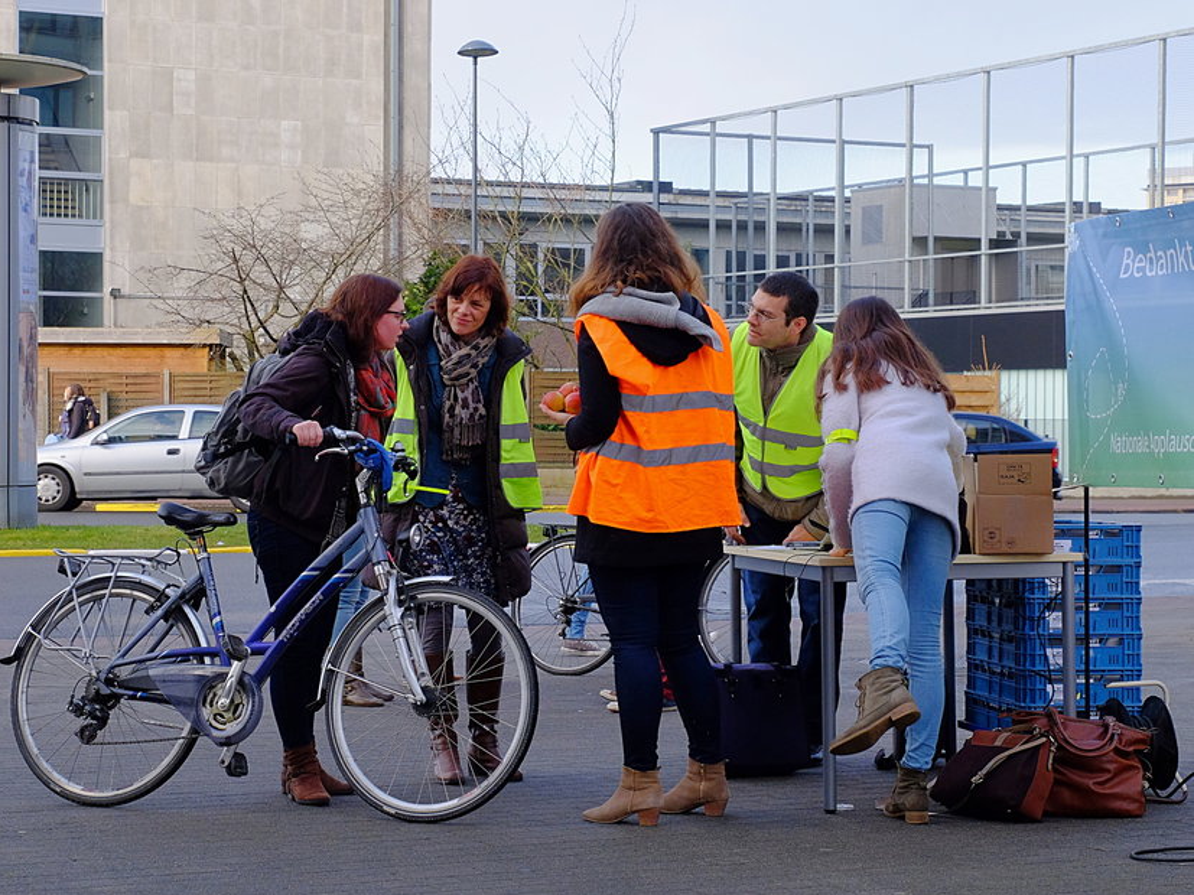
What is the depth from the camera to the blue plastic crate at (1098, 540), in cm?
710.2
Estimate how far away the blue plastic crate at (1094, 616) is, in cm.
713.3
